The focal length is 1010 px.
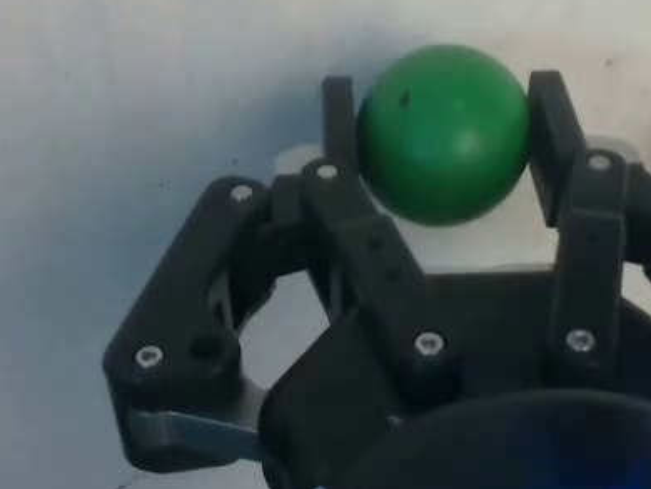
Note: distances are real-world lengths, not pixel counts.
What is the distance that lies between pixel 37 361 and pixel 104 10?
0.410 feet

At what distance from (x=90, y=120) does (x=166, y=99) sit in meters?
0.022

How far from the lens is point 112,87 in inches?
11.18

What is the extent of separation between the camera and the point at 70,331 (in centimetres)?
33.0

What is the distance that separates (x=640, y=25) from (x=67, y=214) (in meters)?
0.174

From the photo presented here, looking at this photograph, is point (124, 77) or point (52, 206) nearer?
point (124, 77)

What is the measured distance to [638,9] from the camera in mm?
284

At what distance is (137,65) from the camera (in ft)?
0.922

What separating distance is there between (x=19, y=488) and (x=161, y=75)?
0.172 meters

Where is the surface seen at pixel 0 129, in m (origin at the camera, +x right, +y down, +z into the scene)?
(-0.092, -0.032, 0.288)

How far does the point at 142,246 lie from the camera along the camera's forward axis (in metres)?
0.314

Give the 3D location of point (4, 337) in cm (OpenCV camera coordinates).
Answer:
(-10.4, 3.0, 32.9)

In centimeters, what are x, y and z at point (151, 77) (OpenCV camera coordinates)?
(-4.8, -4.6, 28.3)

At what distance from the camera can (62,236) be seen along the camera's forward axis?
309 millimetres

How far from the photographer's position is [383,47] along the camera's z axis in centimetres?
28.4

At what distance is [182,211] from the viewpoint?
12.13 inches

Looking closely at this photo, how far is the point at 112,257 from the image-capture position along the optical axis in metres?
0.316

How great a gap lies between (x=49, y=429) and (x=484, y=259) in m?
0.161

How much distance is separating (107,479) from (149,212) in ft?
0.382
